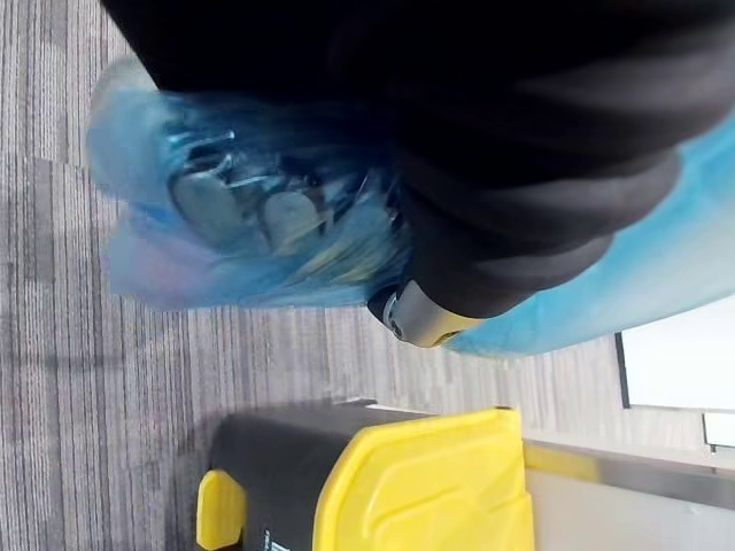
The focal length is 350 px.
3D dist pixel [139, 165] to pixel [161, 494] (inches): 25.9
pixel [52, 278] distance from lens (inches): 19.7
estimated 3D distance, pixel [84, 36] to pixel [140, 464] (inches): 27.1
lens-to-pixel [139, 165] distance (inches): 3.4
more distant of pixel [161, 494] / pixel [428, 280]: pixel [161, 494]
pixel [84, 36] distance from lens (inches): 21.8
